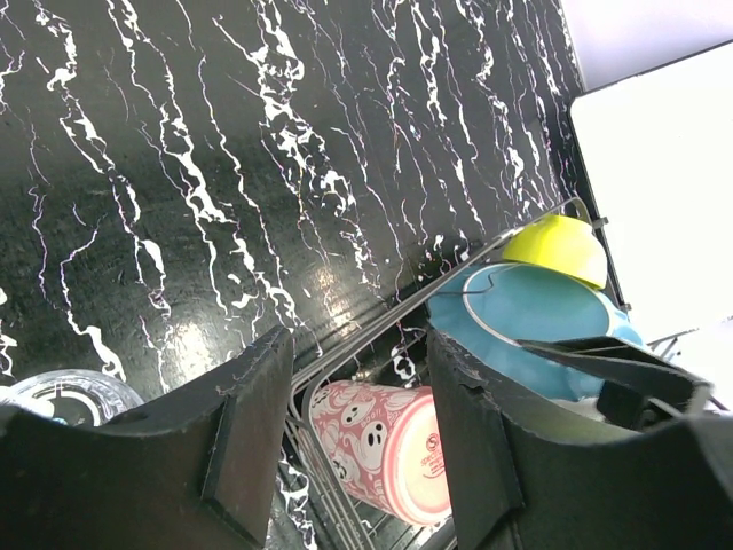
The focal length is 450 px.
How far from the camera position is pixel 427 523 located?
0.949 feet

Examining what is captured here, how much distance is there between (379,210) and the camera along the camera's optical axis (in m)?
0.475

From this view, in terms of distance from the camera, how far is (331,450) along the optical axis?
32.9 centimetres

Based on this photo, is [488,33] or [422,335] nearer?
[422,335]

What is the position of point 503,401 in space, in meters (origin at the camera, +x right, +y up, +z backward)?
(0.026, -0.023, -0.085)

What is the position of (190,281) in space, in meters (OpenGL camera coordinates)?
(-0.141, -0.002, -0.354)

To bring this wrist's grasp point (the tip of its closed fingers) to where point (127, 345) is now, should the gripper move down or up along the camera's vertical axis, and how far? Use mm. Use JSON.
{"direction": "down", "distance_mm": 29}

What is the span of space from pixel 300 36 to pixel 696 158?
2.085ft

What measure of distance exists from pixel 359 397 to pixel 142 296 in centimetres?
17.9

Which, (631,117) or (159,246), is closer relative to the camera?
(159,246)

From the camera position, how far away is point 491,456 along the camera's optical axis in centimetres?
7.8

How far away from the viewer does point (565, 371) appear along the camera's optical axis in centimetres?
37.4

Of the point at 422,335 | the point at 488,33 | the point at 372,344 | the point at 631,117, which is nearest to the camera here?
the point at 372,344

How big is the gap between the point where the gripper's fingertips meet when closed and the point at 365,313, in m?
0.302

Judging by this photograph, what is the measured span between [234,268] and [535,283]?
29.5 centimetres

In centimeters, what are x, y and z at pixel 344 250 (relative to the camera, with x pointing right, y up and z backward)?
(-2.4, 2.8, -44.3)

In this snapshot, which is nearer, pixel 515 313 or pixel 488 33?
pixel 515 313

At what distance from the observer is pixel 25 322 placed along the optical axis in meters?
0.290

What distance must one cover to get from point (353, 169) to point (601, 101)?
46.7 centimetres

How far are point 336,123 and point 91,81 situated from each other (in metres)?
0.214

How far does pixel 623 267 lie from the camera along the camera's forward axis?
715mm

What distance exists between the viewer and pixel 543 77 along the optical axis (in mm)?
701

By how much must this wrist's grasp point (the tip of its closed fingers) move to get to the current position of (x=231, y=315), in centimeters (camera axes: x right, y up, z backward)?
(-11.1, -1.1, -22.1)

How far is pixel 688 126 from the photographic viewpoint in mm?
685

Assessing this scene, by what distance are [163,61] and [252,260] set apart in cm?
17.6

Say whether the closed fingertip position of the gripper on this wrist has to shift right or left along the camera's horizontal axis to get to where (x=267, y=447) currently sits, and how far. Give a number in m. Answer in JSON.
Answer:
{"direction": "left", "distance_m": 0.022}

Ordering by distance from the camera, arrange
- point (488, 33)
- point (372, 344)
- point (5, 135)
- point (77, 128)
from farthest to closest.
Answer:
point (488, 33), point (372, 344), point (77, 128), point (5, 135)
